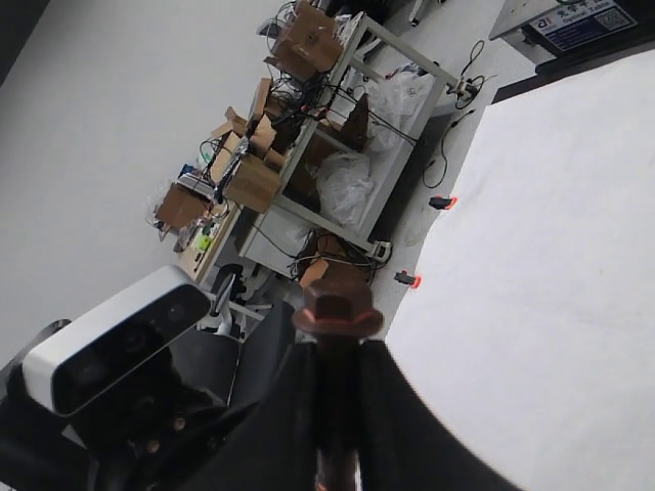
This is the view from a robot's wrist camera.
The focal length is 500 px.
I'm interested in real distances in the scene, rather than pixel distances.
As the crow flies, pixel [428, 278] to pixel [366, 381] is 615 millimetres.
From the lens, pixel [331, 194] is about 2460 millimetres away.
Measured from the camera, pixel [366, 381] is 95 millimetres away.
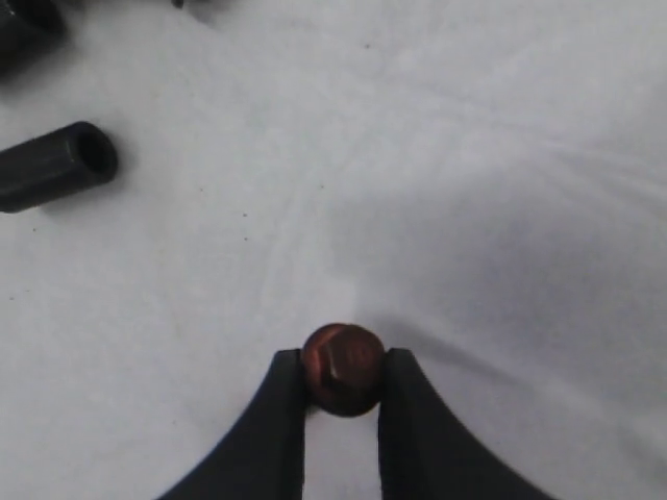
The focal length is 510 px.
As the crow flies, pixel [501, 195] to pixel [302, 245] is 57 millimetres.
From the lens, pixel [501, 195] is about 135 millimetres away.
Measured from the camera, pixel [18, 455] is 186 millimetres away.
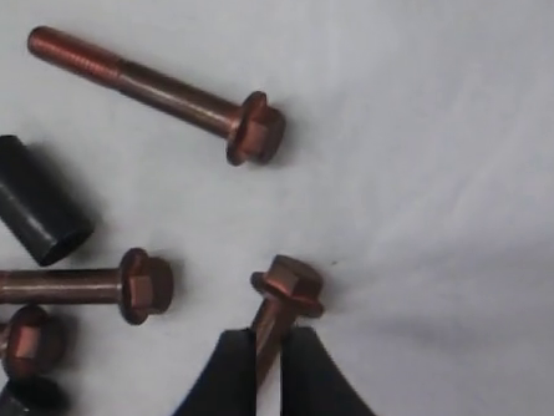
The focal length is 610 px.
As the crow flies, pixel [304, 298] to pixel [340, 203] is 30 millimetres.
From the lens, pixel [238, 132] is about 158 millimetres away.
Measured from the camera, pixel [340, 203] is 170 millimetres away.
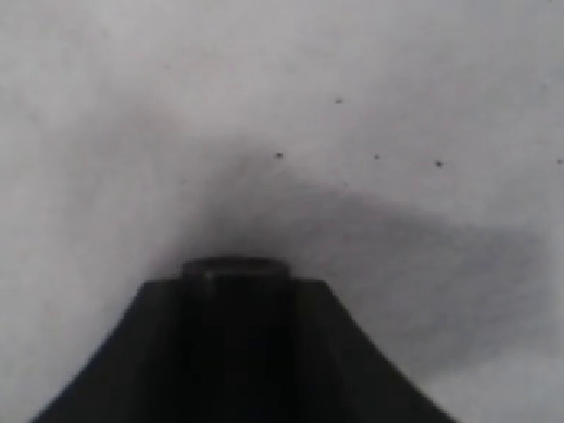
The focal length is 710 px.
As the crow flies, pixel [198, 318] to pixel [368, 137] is 47 millimetres.
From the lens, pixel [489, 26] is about 132 millimetres away.
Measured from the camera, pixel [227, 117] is 126 millimetres away.
